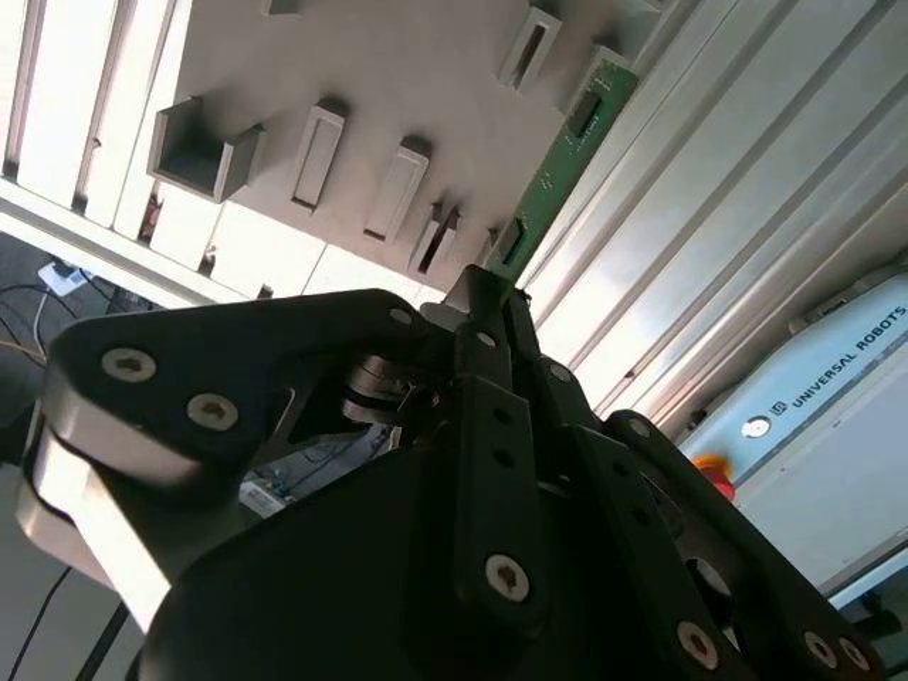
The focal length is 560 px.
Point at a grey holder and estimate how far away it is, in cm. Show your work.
Pixel: (209, 166)
Endpoints: (155, 129), (250, 167)
Size in pixels = sqrt((250 - 155)**2 + (167 - 129)**2) = 102 px
Physical size ~ 4.8 cm
Distance from the camera = focal length * physical size / size in pixels = 560 * 4.8 / 102 = 26.4 cm
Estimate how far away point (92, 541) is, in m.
0.07
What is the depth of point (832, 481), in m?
0.39
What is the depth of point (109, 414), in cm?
6.7
